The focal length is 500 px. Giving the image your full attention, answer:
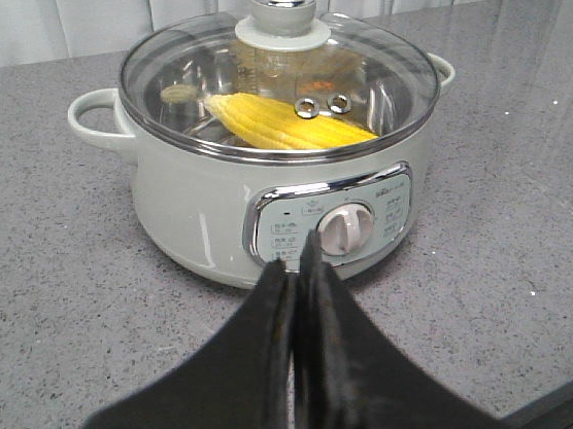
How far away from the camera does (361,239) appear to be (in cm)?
33.1

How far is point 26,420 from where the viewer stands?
31.9cm

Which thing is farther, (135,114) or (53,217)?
(53,217)

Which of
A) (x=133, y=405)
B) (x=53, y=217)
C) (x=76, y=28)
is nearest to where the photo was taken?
(x=133, y=405)

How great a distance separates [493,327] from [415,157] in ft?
0.460

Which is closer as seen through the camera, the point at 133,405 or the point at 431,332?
the point at 133,405

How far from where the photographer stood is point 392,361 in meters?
0.077

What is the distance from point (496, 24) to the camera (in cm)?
83.8

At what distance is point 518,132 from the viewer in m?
0.577

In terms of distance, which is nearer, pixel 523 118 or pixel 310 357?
pixel 310 357

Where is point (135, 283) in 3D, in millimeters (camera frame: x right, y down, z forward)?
(-116, 53, 399)

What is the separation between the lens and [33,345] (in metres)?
0.357

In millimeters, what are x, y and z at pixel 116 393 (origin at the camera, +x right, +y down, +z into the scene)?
(-107, 113, 333)

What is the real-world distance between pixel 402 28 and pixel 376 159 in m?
0.585

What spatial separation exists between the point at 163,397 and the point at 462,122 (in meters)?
0.585

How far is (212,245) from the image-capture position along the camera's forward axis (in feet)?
1.127

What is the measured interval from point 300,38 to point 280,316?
0.286 metres

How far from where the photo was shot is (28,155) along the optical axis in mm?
521

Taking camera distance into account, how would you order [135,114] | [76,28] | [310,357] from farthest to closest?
[76,28] → [135,114] → [310,357]

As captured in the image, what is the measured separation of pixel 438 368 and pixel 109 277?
252mm

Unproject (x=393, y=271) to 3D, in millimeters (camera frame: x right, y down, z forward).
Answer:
(87, 46, 412)

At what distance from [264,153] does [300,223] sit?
52 mm

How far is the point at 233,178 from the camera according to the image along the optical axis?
0.304 meters
